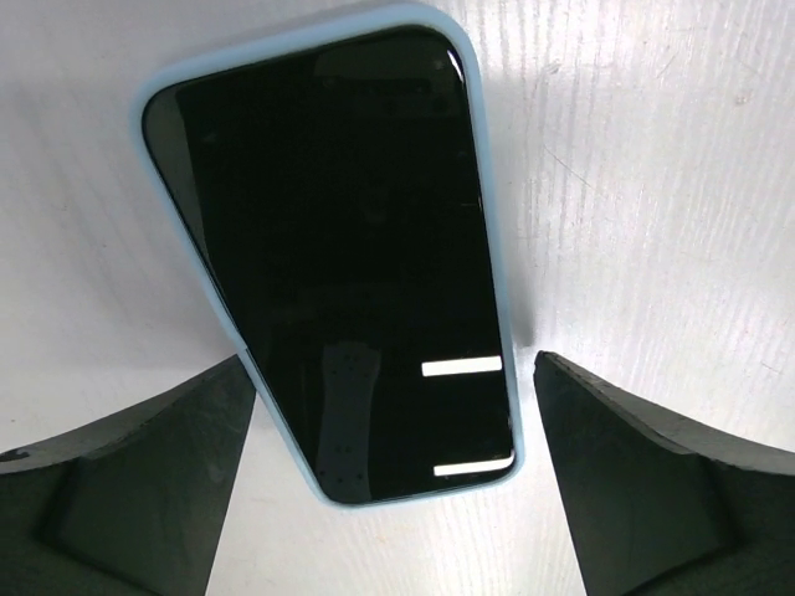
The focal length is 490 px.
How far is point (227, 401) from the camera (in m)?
0.12
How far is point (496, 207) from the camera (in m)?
0.12
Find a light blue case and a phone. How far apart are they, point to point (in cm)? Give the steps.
Light blue case: pixel (338, 27), depth ~ 10.0 cm
Phone: pixel (316, 154), depth ~ 11.0 cm
Difference across the image ~ 2.4 cm
Depth difference = 11.0 - 10.0 = 1.0 cm
Total distance = sqrt(difference across the image**2 + depth difference**2) = sqrt(2.4**2 + 1.0**2) = 2.6 cm
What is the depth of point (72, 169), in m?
0.11
